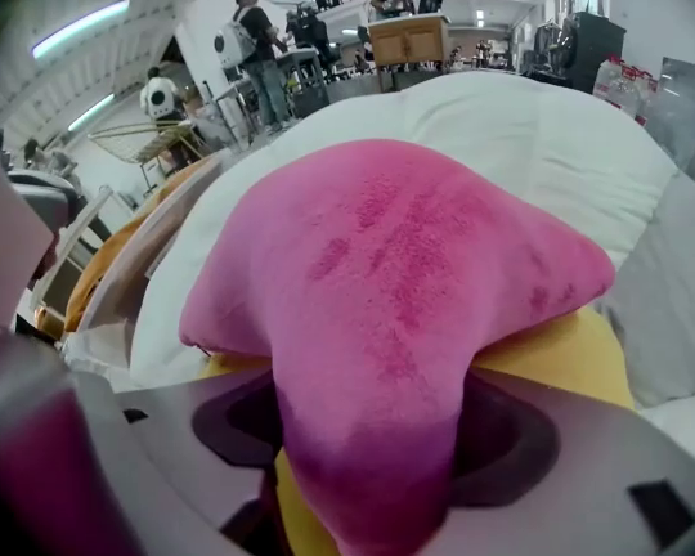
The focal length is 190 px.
| pixel (507, 121) z distance from camera | 15.8 cm |
| pixel (516, 146) depth from viewpoint | 15.4 cm |
| range pixel (503, 164) to pixel (466, 98) | 14.1 cm |
| measured distance pixel (507, 121) to pixel (308, 120) | 35.8 cm |
